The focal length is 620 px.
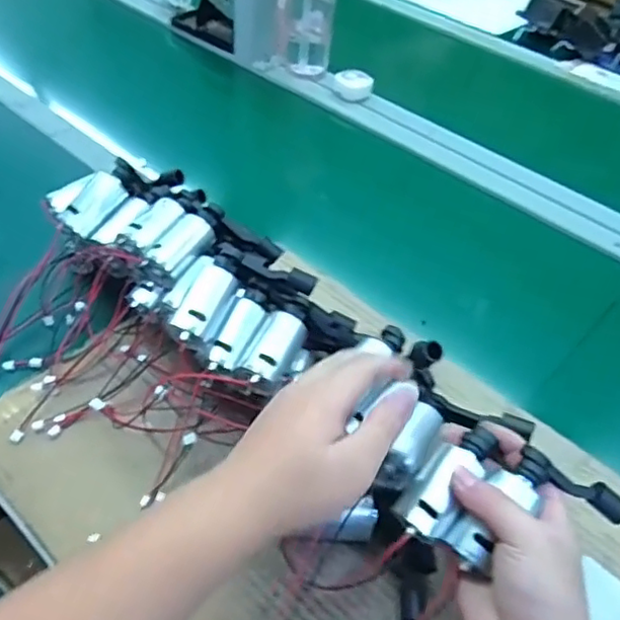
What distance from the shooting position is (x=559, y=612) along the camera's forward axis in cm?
33.3

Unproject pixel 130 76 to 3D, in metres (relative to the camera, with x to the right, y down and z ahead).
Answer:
(-0.533, -0.693, 1.846)

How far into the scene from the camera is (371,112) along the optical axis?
93.2 cm

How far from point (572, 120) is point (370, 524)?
1.269 meters

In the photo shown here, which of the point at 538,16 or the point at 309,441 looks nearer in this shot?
the point at 309,441

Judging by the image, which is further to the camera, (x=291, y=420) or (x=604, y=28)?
(x=604, y=28)

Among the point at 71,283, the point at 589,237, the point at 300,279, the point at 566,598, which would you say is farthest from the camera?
the point at 589,237

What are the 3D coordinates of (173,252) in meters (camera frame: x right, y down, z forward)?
(-0.114, -0.048, 0.522)

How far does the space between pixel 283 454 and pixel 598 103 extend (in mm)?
1338

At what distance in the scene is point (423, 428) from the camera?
43.2cm

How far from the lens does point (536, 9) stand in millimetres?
1115

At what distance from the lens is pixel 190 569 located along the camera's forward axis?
0.335 m

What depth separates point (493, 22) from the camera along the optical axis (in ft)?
4.251

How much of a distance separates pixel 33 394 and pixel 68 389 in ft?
0.091

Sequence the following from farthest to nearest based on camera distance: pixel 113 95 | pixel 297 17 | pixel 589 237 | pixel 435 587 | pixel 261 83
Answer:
pixel 113 95 > pixel 261 83 > pixel 297 17 > pixel 589 237 > pixel 435 587

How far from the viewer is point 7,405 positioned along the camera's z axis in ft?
1.725

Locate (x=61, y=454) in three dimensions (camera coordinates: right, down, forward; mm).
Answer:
(-201, 116, 502)

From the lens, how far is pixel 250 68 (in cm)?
100.3

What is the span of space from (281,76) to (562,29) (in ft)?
1.693

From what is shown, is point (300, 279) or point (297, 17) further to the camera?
point (297, 17)

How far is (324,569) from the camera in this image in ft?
1.472

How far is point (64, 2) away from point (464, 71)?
3.692 ft

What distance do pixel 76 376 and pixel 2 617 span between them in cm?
26.6
